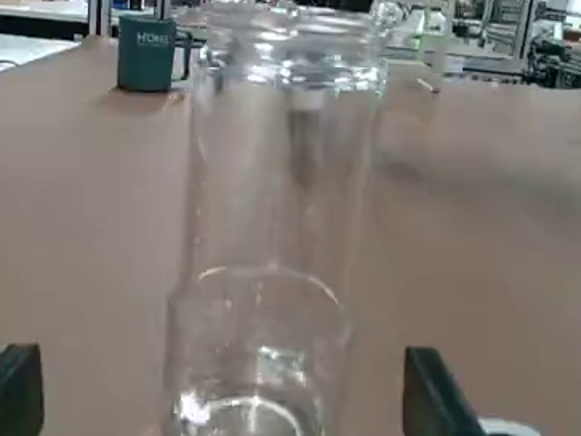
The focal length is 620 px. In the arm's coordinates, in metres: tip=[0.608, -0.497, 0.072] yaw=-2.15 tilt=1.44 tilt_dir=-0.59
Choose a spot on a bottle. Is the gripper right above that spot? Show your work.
Bottle: at (261, 289)
Where the gripper would land: below the picture
Error right in the picture ≈ 0.007 m
Error up in the picture ≈ 0.017 m
Picture right, in the arm's axes = (cos(yaw), sin(yaw)) = (cos(-2.15), sin(-2.15)) = (-0.547, -0.837)
Picture up, in the arm's axes = (-sin(yaw), cos(yaw)) = (0.837, -0.547)
Move = error right × picture right + error up × picture up = 0.007 × (-0.547, -0.837) + 0.017 × (0.837, -0.547) = (0.010, -0.015) m
New position = tip + move = (0.608, -0.497) + (0.010, -0.015) = (0.618, -0.512) m
Distance to move = √(0.010² + (-0.015)²) = 0.018 m
Lined up (within 0.02 m)? 0.018 < 0.02, so yes
